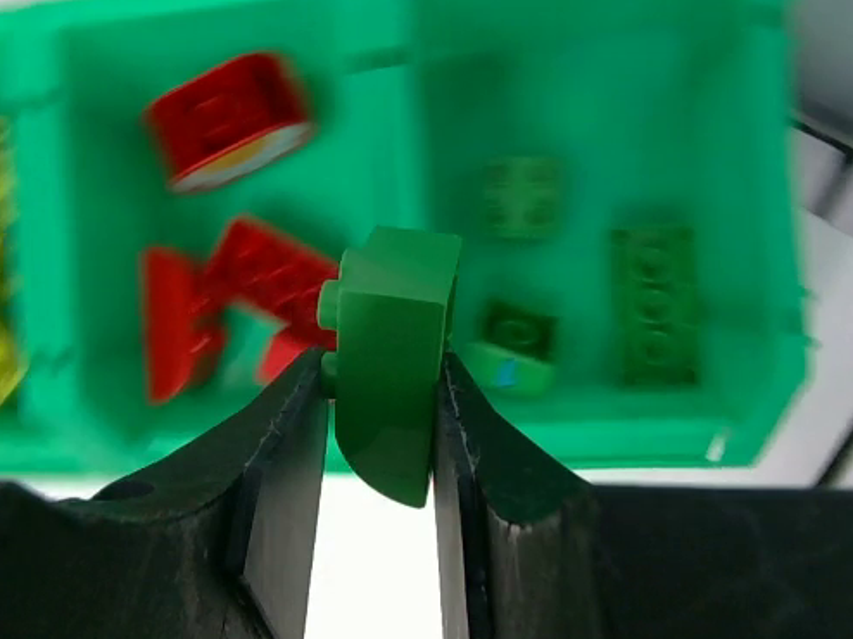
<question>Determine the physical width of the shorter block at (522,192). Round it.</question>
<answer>3cm.</answer>
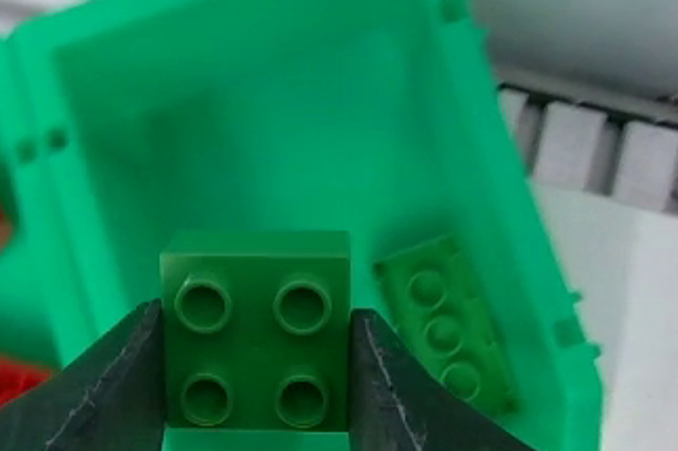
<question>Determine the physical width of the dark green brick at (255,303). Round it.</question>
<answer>3cm.</answer>
